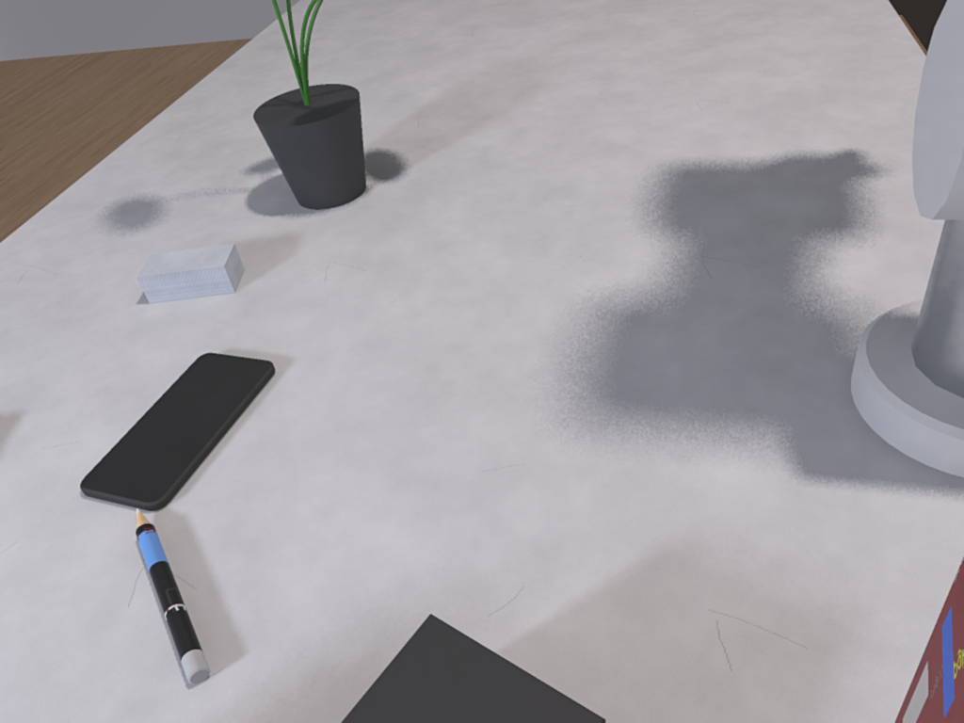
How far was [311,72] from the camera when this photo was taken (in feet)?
3.823

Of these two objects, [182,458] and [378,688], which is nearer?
[378,688]

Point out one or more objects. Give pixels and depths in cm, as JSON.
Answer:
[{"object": "marker", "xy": [171, 602], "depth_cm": 43.1}]

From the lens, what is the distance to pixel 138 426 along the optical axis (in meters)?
0.559

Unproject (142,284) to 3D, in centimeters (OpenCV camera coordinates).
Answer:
(-30.5, -6.9, 69.3)

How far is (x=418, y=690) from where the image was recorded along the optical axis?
0.319 meters

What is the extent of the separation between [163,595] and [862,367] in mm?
432

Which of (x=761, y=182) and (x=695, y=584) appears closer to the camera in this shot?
(x=695, y=584)

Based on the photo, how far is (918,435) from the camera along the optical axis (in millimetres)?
435

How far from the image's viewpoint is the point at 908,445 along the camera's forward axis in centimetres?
44.4

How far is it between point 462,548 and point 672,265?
317mm

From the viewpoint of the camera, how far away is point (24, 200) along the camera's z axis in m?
3.357

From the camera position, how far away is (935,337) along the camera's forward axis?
0.435 meters

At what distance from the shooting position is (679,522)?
17.29 inches

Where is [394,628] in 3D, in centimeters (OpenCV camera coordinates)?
(-4.6, 14.2, 41.2)

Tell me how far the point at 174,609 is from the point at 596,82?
79.7 cm

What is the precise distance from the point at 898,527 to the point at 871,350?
0.373ft

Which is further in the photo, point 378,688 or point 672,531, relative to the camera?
point 672,531
